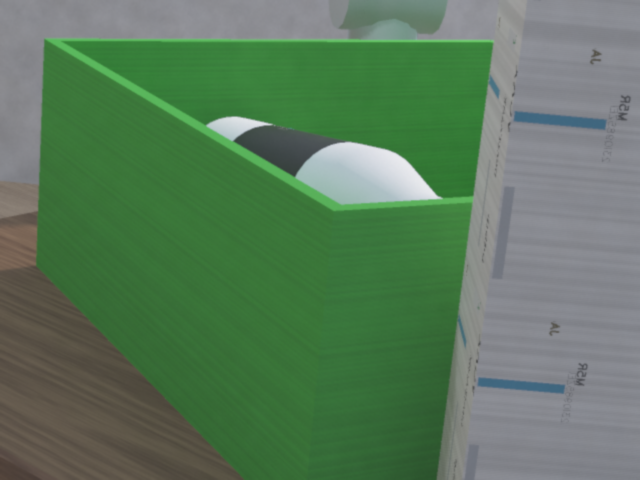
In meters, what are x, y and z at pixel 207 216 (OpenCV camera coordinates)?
(-0.044, -0.009, 0.554)

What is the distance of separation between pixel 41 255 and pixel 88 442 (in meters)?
0.203

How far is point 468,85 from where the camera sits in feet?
2.754

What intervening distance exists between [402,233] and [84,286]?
0.248 metres

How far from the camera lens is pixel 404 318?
49.4 cm

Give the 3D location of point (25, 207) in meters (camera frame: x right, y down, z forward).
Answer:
(-0.673, -0.074, 3.264)

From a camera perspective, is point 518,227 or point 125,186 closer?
point 518,227

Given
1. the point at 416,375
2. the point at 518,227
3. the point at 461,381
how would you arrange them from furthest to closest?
the point at 416,375 → the point at 461,381 → the point at 518,227

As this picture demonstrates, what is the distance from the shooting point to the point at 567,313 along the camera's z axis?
0.419 metres

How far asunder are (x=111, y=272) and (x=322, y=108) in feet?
0.641

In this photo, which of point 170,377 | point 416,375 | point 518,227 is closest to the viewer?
point 518,227

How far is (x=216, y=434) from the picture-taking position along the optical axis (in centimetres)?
56.0

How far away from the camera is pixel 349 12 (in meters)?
0.882

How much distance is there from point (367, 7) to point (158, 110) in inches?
12.56

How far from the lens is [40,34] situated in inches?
131.72

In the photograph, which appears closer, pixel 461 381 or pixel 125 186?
pixel 461 381

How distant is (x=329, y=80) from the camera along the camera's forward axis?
0.793 meters

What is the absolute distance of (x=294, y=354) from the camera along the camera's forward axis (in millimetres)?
497

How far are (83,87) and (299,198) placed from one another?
0.217 m

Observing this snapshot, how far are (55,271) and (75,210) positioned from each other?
4.7 cm

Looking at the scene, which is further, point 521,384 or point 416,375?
point 416,375

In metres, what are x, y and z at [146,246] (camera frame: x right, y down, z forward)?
(-0.074, 0.003, 0.612)

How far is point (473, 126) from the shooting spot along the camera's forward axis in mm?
850
